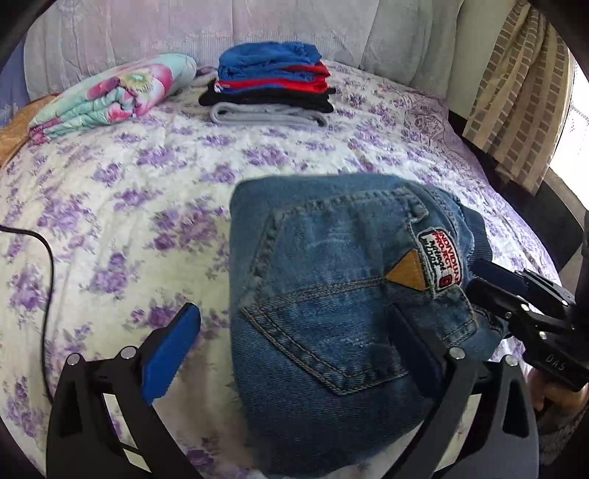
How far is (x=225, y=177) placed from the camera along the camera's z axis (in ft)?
0.81

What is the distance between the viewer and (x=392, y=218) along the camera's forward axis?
13.0cm

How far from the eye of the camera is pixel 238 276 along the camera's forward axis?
117mm

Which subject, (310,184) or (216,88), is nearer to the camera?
(310,184)

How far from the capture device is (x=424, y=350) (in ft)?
0.23

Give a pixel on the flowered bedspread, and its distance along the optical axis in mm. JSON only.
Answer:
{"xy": [128, 206], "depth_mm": 189}

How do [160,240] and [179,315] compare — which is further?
[160,240]

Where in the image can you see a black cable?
(52,276)

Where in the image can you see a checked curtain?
(515, 91)

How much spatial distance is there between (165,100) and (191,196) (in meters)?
0.47

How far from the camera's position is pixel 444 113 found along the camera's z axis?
648 mm

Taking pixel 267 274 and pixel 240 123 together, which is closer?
pixel 267 274

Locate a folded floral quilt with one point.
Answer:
(110, 95)

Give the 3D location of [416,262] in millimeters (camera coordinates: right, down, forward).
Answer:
(71, 11, 115)

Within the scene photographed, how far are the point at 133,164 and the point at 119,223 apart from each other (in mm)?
117

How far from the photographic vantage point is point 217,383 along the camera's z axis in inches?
4.16

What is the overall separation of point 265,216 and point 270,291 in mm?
48

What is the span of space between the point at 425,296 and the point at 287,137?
33.2 cm

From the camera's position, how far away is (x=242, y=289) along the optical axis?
0.11 m

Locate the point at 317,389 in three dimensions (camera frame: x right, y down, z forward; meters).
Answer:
(0.011, 0.061, 0.080)

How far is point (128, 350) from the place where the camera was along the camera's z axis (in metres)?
0.06
